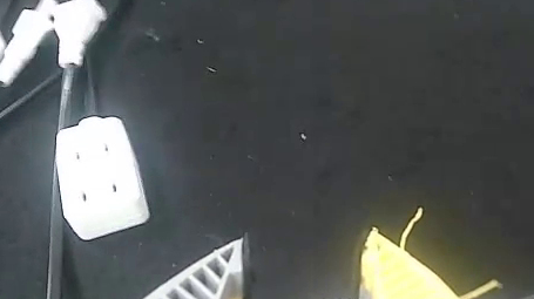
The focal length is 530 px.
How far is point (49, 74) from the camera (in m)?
0.272
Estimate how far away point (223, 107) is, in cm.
27.5
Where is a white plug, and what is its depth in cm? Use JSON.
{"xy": [103, 199], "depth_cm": 22.4}
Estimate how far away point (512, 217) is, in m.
0.250
